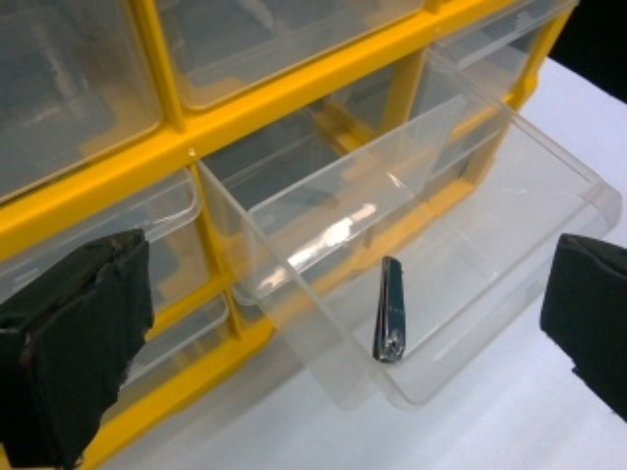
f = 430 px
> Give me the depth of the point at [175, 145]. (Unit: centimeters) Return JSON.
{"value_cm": 13.7}
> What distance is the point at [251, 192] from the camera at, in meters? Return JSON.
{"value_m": 0.206}
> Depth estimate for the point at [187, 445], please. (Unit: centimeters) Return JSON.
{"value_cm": 27.8}
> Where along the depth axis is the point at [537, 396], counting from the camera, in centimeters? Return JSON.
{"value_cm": 30.8}
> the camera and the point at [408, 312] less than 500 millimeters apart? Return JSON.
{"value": true}
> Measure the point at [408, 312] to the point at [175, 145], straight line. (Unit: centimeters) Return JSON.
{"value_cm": 25.1}
